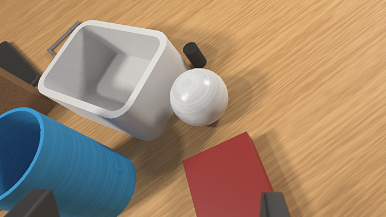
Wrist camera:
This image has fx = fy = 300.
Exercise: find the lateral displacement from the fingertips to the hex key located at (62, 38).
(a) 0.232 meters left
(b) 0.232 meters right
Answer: a
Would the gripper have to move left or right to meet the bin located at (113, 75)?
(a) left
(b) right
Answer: a
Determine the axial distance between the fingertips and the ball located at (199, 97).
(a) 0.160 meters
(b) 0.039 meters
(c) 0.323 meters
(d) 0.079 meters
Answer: a
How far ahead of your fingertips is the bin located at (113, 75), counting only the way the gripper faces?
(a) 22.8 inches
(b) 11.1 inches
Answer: b
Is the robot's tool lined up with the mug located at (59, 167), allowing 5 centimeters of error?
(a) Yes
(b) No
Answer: b
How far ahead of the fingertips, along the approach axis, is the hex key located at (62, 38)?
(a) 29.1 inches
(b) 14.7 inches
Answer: b
